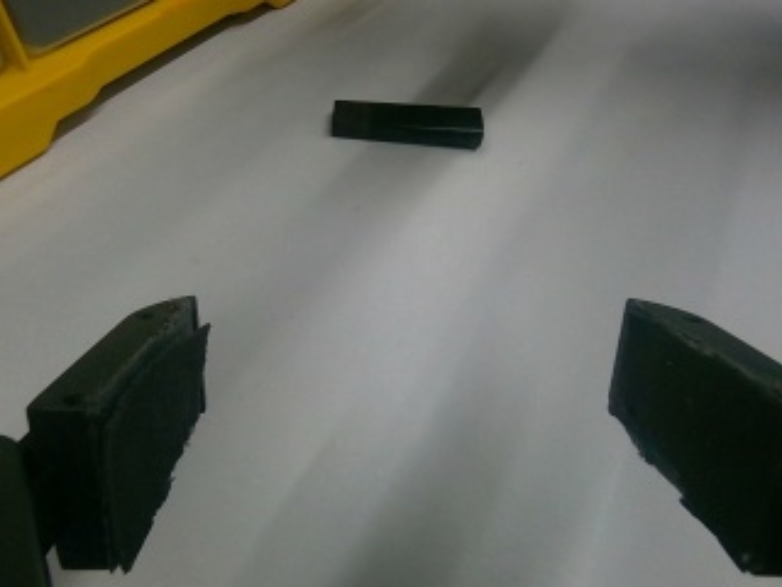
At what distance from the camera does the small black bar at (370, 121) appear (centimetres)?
about 21.3 cm
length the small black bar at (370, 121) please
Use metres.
about 0.060 m
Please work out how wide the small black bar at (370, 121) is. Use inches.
about 0.6 in
